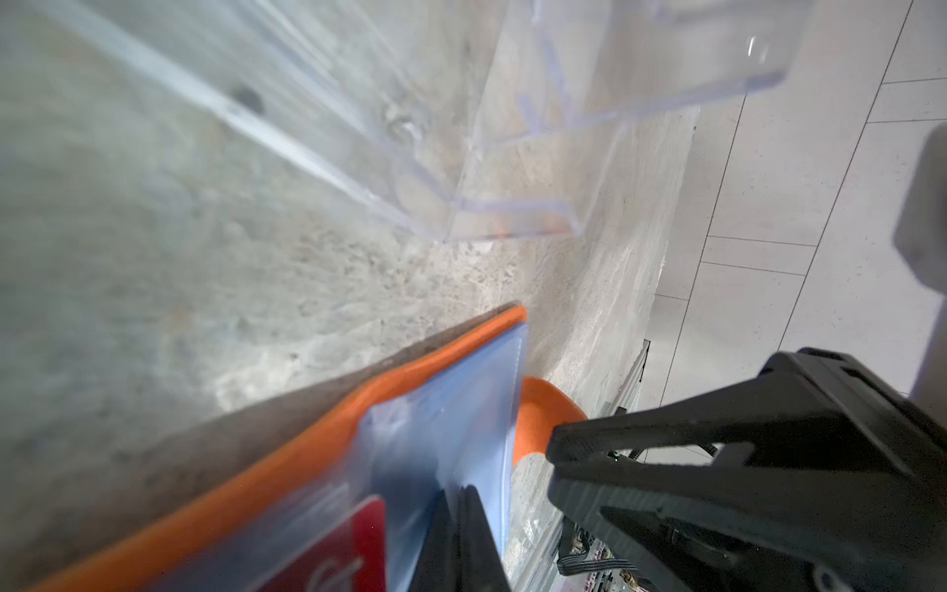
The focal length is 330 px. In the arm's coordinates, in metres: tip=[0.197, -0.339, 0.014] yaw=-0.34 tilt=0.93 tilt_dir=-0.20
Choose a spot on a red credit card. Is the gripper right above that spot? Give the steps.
Red credit card: pixel (343, 562)
Where the gripper would land: (430, 490)
Error right in the picture ≈ -0.032 m
Error up in the picture ≈ 0.009 m (measured in the arm's xy plane; from this camera angle, the point appears below the landing spot)
Picture right, in the arm's axes = (cos(yaw), sin(yaw)) = (cos(-0.34), sin(-0.34)) = (0.943, -0.333)
Picture up, in the arm's axes = (-sin(yaw), cos(yaw)) = (0.333, 0.943)
Move = error right × picture right + error up × picture up = -0.032 × (0.943, -0.333) + 0.009 × (0.333, 0.943) = (-0.027, 0.019) m
Target = tip + move = (0.197, -0.339) + (-0.027, 0.019) = (0.170, -0.320) m
Length of the move = √((-0.027)² + 0.019²) = 0.033 m
Lined up (within 0.02 m)? 0.033 ≥ 0.02, so no
